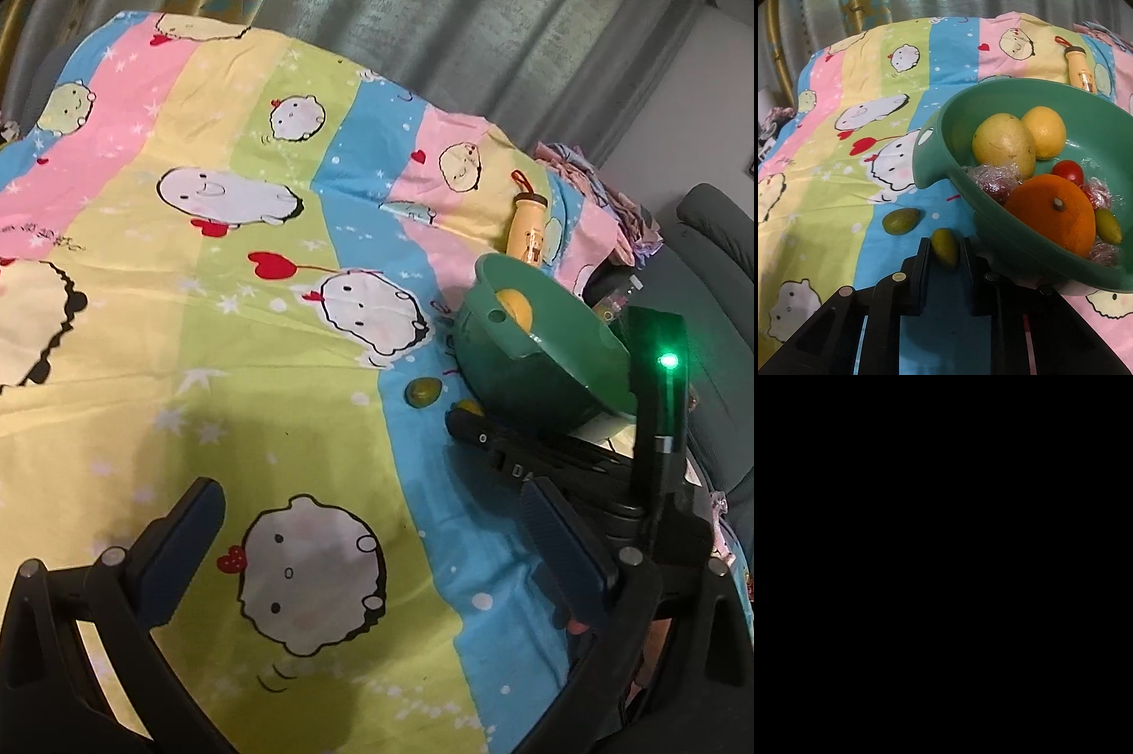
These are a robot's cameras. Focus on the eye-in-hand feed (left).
What distance is there between the bowl at <527, 371> and the sheet at <203, 325>?
A) 28.6 inches
B) 15.0 inches
C) 54.3 inches
D) 7.9 inches
D
Estimate depth: the bowl at <527, 371>.
A) 14.3 inches
B) 8.2 inches
C) 43.7 inches
D) 25.0 inches
B
Nearer to camera: the sheet at <203, 325>, or the surface at <535, 480>?
A) the surface at <535, 480>
B) the sheet at <203, 325>
A
